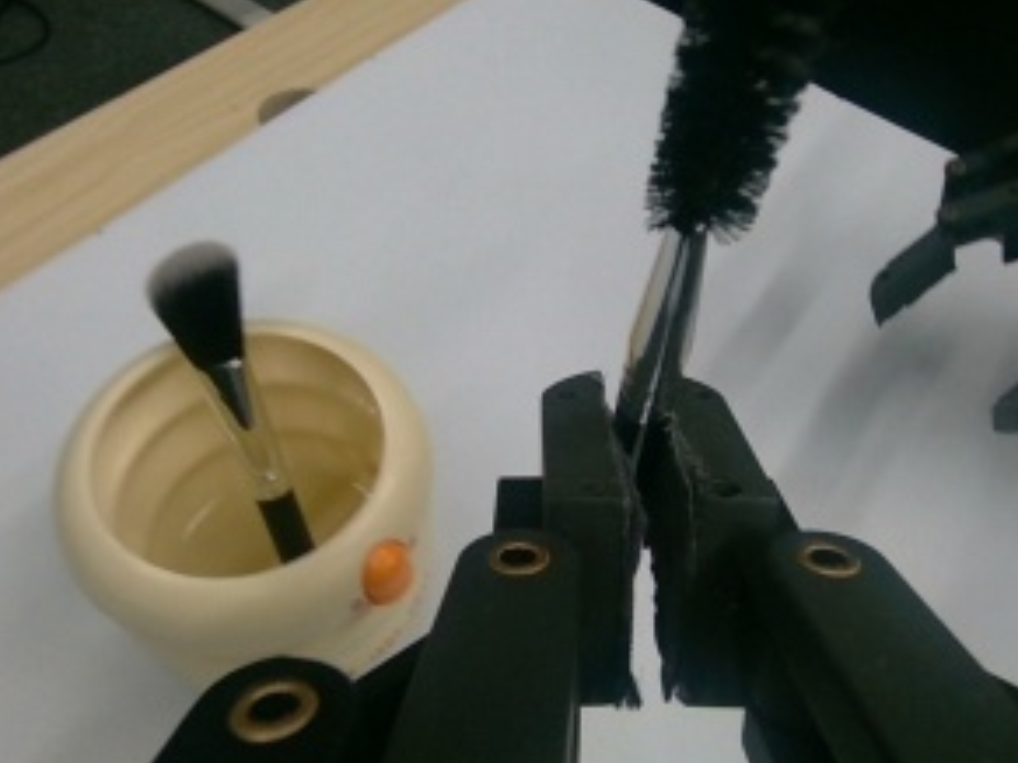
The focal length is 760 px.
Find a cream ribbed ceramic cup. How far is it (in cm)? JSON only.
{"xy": [155, 446], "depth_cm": 24.8}
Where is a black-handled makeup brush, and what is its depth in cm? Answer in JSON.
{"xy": [197, 274], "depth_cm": 20.8}
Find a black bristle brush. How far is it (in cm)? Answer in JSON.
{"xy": [757, 12], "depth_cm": 7.5}
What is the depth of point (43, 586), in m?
0.275
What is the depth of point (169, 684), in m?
0.264
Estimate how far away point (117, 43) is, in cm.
143.7
